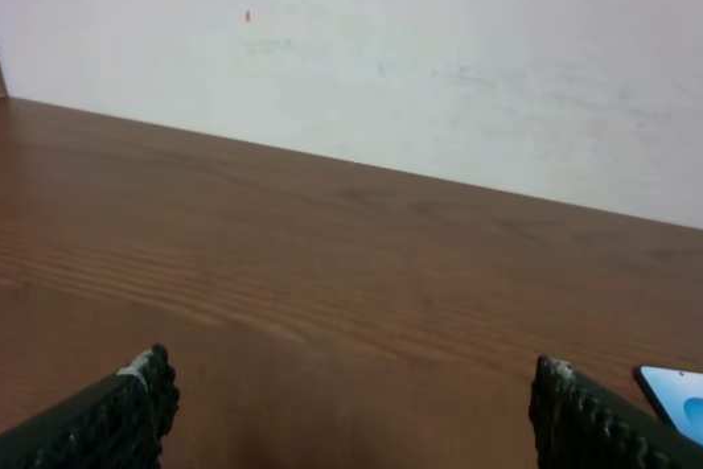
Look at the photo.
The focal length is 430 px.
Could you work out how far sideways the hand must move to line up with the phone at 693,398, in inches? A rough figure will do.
10in right
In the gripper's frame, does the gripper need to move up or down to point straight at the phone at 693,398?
down
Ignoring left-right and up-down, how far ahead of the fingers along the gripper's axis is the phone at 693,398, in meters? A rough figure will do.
0.16m
